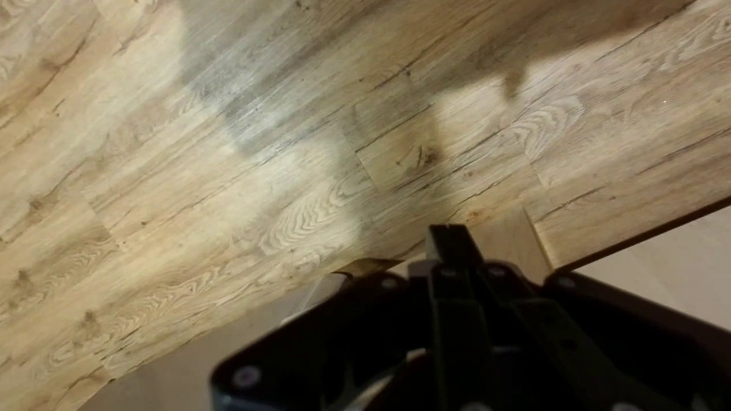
The camera sees pixel (x=218, y=349) at a depth of 85.6 centimeters.
Between pixel (x=419, y=72) and pixel (x=41, y=338), the one closer to the camera is pixel (x=419, y=72).
The distance from the camera to pixel (x=92, y=76) is 90.2 centimeters.
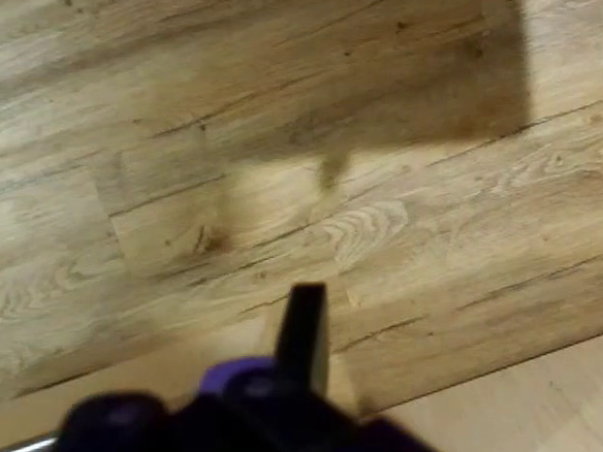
The camera sees pixel (x=564, y=142) at a depth of 108.3 centimeters.
The distance from the camera to pixel (x=527, y=356) is 112.7 centimeters.
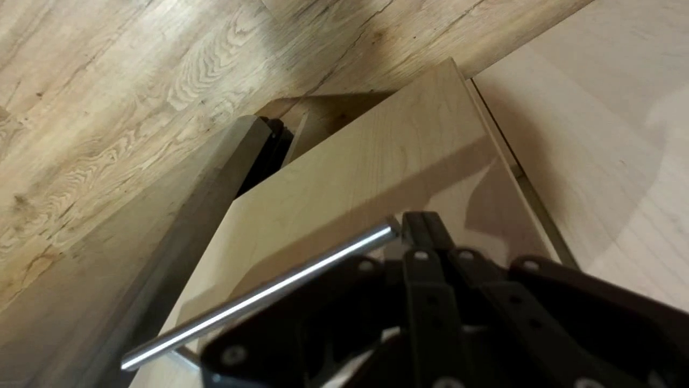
The camera sees pixel (x=132, y=27) at a depth of 76.6 centimeters.
The distance from the camera to pixel (x=675, y=175) is 30.5 centimeters.
